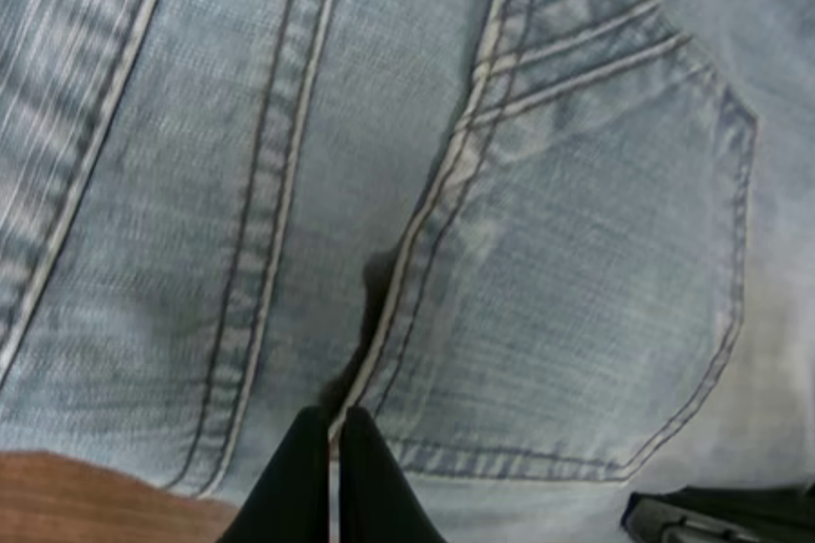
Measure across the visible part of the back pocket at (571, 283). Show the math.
Real size: about 13.0 cm
Edges: (498, 477), (670, 25)
Size in the image = sqrt((670 - 498)^2 + (477 - 25)^2) = 484 px
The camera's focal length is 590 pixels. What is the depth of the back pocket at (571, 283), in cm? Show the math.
Distance from the camera = focal length * real size / size in the image = 590 * 13.0 / 484 = 15.8 cm
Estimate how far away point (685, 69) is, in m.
0.155
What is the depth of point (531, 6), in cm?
12.9
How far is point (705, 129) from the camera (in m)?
0.164
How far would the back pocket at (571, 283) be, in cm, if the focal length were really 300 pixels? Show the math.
Distance from the camera = focal length * real size / size in the image = 300 * 13.0 / 484 = 8.1 cm
